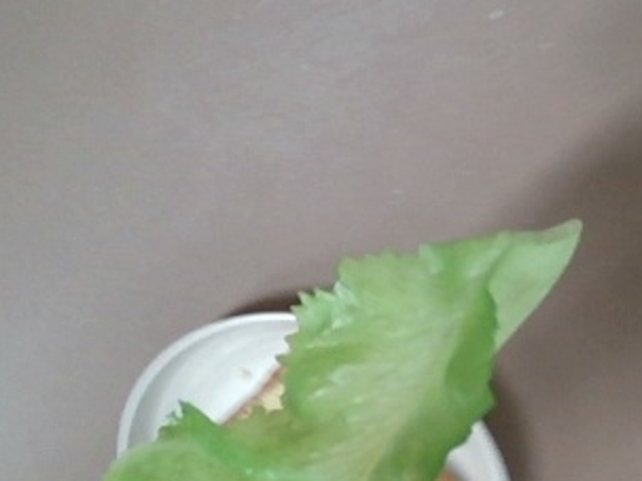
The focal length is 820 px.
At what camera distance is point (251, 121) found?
15.07 inches

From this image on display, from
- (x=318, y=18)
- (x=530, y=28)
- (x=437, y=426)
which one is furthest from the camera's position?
(x=318, y=18)

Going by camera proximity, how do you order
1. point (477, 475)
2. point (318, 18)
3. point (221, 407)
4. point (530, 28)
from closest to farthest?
point (530, 28)
point (318, 18)
point (477, 475)
point (221, 407)

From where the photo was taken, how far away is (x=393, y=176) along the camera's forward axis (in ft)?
1.208

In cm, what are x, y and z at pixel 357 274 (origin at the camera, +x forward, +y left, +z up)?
(16.8, -0.8, -0.7)

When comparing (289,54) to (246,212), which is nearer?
(289,54)

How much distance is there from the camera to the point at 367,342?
16.5 cm

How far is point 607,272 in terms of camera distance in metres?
0.348

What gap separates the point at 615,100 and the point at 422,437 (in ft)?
0.714

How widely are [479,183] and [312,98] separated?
0.271 ft

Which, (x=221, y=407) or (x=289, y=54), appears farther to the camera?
(x=221, y=407)

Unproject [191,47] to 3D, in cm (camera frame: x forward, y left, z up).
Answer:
(38.1, 5.6, 8.5)

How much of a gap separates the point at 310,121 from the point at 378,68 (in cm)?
4.0

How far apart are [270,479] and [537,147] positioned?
8.86 inches

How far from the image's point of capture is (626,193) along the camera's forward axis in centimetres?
33.5

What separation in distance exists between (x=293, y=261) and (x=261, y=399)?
68 millimetres

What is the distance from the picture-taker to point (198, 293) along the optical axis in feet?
1.380

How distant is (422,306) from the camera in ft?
0.532

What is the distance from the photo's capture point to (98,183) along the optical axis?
0.419m

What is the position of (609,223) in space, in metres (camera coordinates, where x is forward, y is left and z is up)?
(0.341, -0.124, 0.008)

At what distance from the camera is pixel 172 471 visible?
172 mm

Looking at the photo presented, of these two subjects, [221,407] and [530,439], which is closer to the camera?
[530,439]

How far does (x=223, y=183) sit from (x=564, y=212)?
0.159m
